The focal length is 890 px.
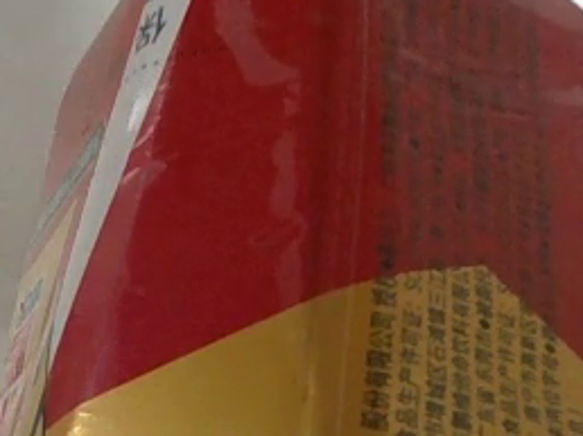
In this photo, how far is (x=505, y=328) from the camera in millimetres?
71

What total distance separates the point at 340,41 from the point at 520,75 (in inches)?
0.70

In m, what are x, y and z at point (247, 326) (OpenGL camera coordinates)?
(-0.003, -0.008, -0.064)

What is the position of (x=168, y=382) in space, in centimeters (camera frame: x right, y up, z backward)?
(-0.9, -1.2, -6.3)

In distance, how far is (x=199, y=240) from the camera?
6.8 centimetres

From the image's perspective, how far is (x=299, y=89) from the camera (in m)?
0.07

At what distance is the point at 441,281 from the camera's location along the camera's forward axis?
7.0 cm

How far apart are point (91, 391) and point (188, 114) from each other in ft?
0.08

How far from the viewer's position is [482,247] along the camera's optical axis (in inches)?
2.87

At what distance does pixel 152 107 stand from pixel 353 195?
1.9cm

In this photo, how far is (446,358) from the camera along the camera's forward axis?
0.223 ft

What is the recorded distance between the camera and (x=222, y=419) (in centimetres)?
6.2

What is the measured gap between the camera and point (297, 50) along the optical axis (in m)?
0.07

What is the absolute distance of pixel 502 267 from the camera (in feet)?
0.24

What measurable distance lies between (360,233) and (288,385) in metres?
0.01

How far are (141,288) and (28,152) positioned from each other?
0.30 m

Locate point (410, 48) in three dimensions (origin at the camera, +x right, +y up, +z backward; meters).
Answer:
(0.010, 0.014, -0.076)
